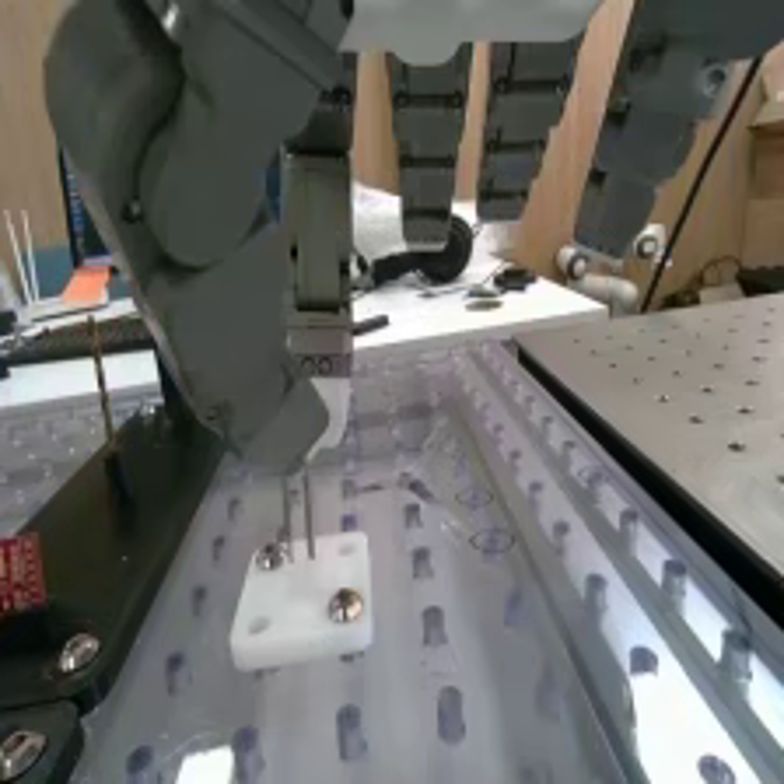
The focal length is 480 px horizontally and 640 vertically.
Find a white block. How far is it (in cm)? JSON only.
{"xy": [281, 617], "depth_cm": 13.7}
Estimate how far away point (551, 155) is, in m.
2.469
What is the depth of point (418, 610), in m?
0.143
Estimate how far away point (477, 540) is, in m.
0.167
